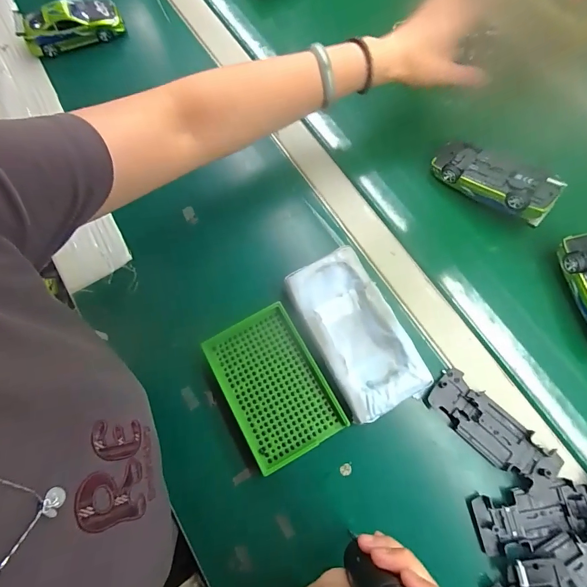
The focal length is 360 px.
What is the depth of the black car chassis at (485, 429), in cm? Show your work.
Edge pixels: (438, 377), (557, 475)
True size ~ 14.6 cm
Apparent size = sqrt((557 - 438)**2 + (475 - 377)**2) = 154 px
Distance from the camera = focal length * true size / apparent size = 360 * 14.6 / 154 = 34.1 cm
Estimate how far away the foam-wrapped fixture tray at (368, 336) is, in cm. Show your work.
Edge pixels: (320, 259), (397, 405)
True size ~ 16.7 cm
Apparent size = sqrt((397 - 320)**2 + (405 - 259)**2) = 165 px
Distance from the camera = focal length * true size / apparent size = 360 * 16.7 / 165 = 36.4 cm
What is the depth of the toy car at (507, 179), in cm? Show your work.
Edge pixels: (436, 154), (553, 207)
True size ~ 14.3 cm
Apparent size = sqrt((553 - 436)**2 + (207 - 154)**2) = 128 px
Distance from the camera = focal length * true size / apparent size = 360 * 14.3 / 128 = 40.2 cm
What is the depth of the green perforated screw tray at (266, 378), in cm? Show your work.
Edge pixels: (237, 323), (309, 451)
True size ~ 14.7 cm
Apparent size = sqrt((309 - 237)**2 + (451 - 323)**2) = 147 px
Distance from the camera = focal length * true size / apparent size = 360 * 14.7 / 147 = 36.0 cm
